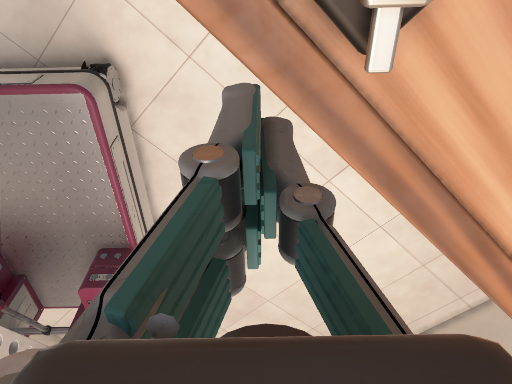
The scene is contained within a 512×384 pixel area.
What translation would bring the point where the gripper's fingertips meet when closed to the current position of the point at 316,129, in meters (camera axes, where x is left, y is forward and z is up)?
(-0.052, 0.195, 0.043)

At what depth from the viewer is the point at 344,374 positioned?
0.069 ft

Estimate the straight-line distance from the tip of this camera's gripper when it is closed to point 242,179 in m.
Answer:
0.03

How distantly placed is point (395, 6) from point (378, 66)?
0.04m

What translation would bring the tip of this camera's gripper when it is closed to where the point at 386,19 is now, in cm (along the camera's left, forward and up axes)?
(-6.9, 6.9, 8.2)

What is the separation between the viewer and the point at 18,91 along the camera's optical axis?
0.84m

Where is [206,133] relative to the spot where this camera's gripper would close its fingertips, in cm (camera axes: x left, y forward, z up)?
(15.7, 103.6, 17.2)

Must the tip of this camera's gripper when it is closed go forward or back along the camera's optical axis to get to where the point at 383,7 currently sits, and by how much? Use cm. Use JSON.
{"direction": "forward", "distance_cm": 5.7}

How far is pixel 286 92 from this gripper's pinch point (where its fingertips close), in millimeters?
190

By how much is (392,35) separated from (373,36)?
1.0 centimetres

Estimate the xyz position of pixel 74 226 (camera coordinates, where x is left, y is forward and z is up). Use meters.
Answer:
(0.526, 1.078, -0.100)

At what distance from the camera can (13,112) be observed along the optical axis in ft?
2.86

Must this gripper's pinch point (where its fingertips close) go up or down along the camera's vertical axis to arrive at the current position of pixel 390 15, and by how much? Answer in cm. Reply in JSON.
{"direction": "up", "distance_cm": 8.3}

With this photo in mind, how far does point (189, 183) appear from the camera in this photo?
8.1 cm

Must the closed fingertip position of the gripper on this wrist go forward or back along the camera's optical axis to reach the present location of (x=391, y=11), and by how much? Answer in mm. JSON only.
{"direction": "forward", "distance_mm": 66}

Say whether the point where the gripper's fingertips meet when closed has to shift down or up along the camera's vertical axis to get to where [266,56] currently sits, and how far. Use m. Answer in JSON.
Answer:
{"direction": "up", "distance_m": 0.094}

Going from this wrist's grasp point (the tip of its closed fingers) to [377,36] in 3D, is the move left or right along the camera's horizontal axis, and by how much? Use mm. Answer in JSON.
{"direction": "right", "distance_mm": 66}

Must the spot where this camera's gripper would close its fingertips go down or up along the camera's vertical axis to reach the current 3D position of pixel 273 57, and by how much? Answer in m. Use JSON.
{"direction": "up", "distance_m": 0.094}

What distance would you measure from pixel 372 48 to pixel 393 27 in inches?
0.57

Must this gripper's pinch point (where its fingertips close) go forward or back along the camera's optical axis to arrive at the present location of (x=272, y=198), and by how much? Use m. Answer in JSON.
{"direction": "back", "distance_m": 0.030}
